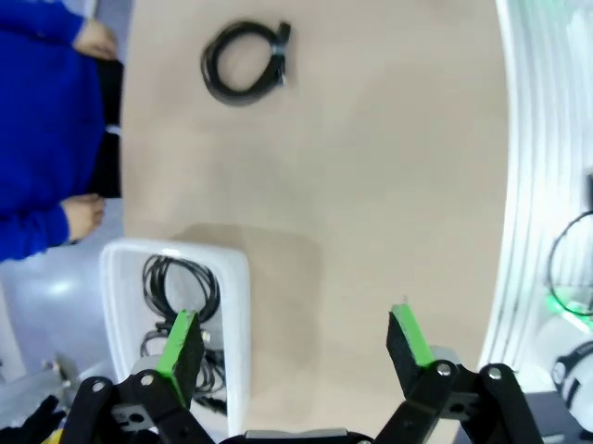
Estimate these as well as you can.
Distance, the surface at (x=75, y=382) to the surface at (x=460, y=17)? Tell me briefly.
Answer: 121.0 inches
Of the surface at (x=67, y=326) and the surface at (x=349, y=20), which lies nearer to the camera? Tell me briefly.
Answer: The surface at (x=349, y=20), it seems.
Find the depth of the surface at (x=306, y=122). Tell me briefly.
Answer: Estimated at 17.1 inches.
